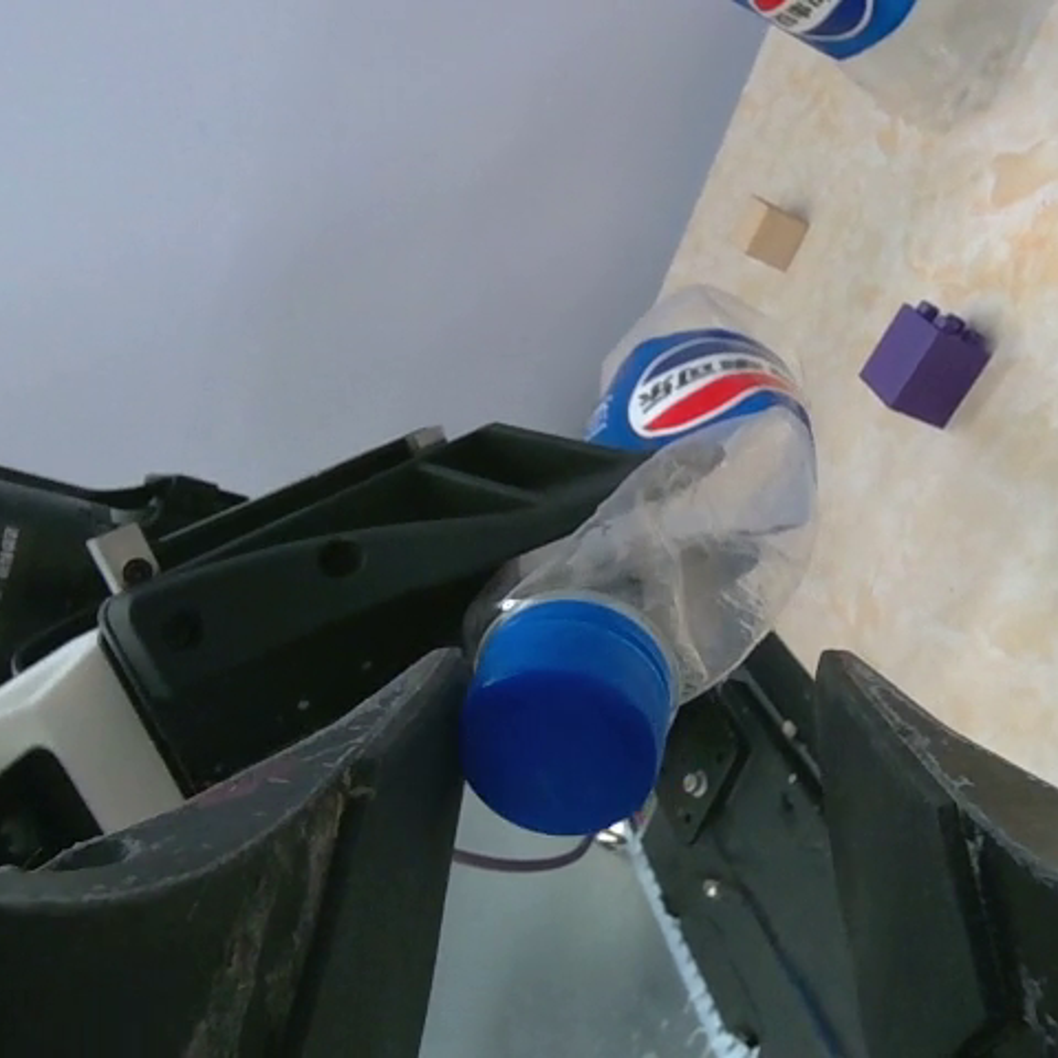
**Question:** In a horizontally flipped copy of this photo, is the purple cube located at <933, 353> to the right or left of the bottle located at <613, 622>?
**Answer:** Left.

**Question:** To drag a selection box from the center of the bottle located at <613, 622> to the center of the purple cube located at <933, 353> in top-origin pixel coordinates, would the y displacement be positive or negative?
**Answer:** Negative.

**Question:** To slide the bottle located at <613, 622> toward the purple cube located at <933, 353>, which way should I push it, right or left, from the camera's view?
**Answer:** Right.

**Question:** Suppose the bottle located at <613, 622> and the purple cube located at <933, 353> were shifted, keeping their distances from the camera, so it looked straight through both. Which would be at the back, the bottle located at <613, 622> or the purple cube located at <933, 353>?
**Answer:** The purple cube.

